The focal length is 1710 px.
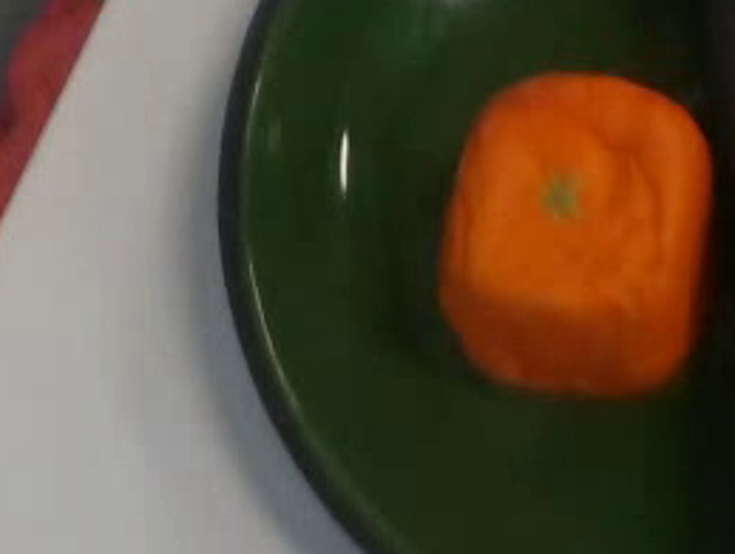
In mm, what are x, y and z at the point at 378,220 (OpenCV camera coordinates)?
(3, -13, 384)

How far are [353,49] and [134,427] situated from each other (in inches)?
3.84

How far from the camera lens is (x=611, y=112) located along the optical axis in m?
0.337

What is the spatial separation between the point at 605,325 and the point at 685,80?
0.254 ft

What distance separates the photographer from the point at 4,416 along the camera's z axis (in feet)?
1.256

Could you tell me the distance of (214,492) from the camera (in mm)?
372

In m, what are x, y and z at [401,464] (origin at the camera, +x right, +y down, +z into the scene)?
(0.007, 0.039, 0.357)

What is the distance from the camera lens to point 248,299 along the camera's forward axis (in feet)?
1.181

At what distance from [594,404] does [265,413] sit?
7.2 cm

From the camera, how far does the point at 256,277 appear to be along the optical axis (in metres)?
0.361

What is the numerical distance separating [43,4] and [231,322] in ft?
1.159

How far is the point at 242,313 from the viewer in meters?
0.360

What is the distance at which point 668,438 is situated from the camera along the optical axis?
361mm

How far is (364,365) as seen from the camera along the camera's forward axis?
36.9cm

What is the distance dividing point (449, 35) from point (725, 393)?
4.05 inches

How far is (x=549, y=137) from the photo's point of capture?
338mm

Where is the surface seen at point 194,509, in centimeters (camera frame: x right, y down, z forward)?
(-3.8, 5.1, 37.2)
